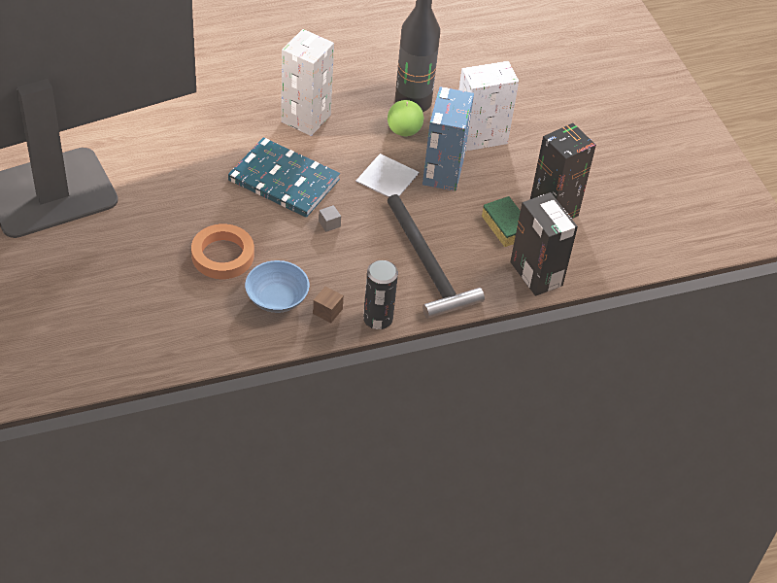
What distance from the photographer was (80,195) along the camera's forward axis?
2.638 metres

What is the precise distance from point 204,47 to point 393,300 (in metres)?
0.820

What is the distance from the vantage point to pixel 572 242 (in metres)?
2.493

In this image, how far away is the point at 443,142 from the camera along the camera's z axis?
2.632 meters

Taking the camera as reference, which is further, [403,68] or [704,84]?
[704,84]

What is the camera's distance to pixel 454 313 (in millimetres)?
2530

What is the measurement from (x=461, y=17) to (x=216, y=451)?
1.312 metres

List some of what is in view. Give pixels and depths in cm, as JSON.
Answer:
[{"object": "sponge", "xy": [502, 219], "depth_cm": 264.1}, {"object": "tile", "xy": [388, 176], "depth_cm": 273.3}]

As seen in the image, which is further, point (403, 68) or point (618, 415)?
point (403, 68)

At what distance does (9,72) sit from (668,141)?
1.293 metres

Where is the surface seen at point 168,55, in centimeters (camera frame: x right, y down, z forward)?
(-39.5, -42.3, 253.8)

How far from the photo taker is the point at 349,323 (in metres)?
2.500

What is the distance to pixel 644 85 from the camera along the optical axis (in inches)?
116.43

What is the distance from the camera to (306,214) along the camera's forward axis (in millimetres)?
2647

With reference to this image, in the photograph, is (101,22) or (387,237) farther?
(387,237)

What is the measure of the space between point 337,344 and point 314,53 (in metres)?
0.578

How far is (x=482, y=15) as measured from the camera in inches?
120.82

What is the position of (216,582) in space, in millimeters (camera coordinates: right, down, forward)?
(-298, 503, 2443)
